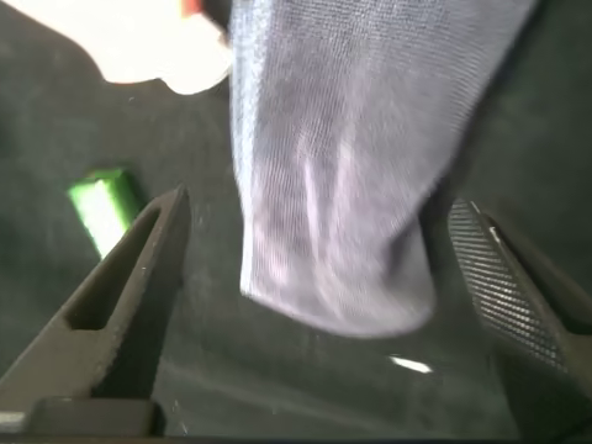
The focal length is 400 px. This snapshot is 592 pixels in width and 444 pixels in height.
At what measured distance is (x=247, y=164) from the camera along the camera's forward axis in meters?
0.150

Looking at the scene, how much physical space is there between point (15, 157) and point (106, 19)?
12.2 centimetres

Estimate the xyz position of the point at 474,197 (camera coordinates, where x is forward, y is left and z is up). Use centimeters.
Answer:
(16.8, -7.4, 1.0)

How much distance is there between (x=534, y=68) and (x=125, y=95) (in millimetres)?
169

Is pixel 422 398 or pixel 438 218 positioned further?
pixel 422 398

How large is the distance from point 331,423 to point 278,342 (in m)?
0.077

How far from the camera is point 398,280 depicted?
6.34 inches

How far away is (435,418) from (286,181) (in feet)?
0.607

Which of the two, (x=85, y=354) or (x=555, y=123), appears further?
(x=555, y=123)

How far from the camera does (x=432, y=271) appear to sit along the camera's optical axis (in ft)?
0.624

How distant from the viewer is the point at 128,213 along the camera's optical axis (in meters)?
0.205

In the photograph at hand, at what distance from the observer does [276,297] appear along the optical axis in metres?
0.185

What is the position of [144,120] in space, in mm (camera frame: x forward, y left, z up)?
(189, 72, 48)

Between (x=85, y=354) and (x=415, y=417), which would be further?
(x=415, y=417)

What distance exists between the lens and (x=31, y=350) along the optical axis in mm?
73

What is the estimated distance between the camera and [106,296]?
0.288 feet

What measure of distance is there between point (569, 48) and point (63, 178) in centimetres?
24.0

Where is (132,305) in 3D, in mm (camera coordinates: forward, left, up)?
(83, 34, -18)

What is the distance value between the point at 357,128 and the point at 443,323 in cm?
12.3

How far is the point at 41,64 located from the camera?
0.619ft

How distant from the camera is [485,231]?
106 mm

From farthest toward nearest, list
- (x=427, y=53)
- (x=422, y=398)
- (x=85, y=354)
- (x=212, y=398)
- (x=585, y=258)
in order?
(x=212, y=398) > (x=422, y=398) > (x=585, y=258) > (x=427, y=53) > (x=85, y=354)

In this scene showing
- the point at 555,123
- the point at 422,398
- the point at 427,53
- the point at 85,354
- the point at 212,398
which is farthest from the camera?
the point at 212,398
